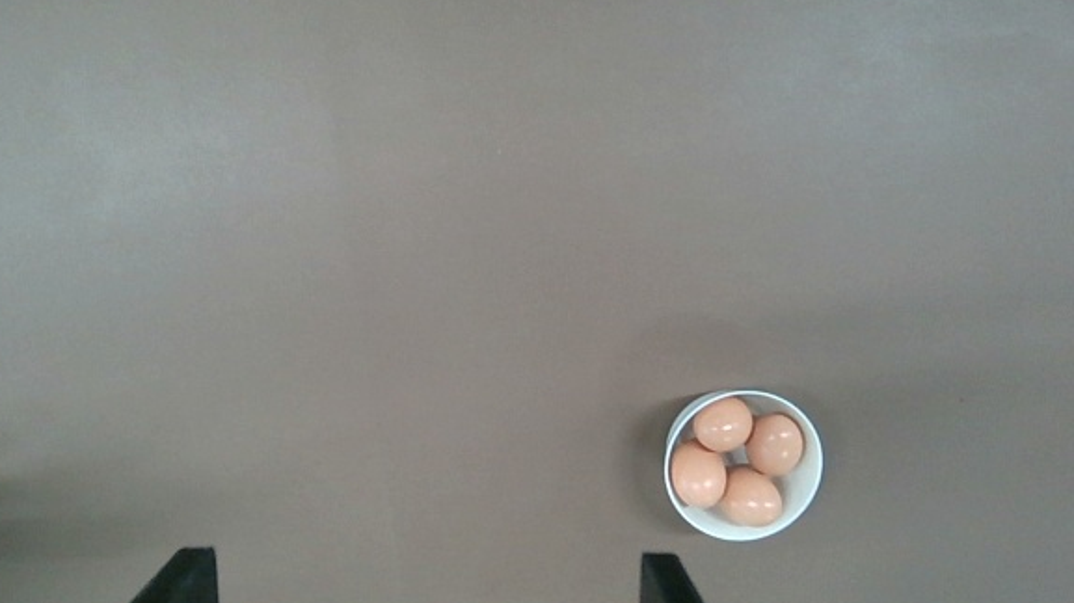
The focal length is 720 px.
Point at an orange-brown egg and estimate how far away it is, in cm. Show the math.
Location: (724, 423)
Edges: (696, 439), (751, 411)
Size in the image = √((751 - 696)² + (439 - 411)²) = 62 px
Physical size ≈ 4.6 cm
Distance = focal length × physical size / size in the image = 720 × 4.6 / 62 = 53.4 cm
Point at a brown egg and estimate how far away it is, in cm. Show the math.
Location: (695, 469)
Edges: (698, 445), (698, 507)
Size in the image = 507 - 445 = 62 px
Physical size ≈ 4.5 cm
Distance = focal length × physical size / size in the image = 720 × 4.5 / 62 = 52.3 cm
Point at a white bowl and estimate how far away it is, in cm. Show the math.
Location: (799, 488)
Edges: (743, 389), (743, 540)
Size in the image = 540 - 389 = 151 px
Physical size ≈ 11.4 cm
Distance = focal length × physical size / size in the image = 720 × 11.4 / 151 = 54.4 cm
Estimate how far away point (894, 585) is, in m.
0.592
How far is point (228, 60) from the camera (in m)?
0.547
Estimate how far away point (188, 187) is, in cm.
56.2
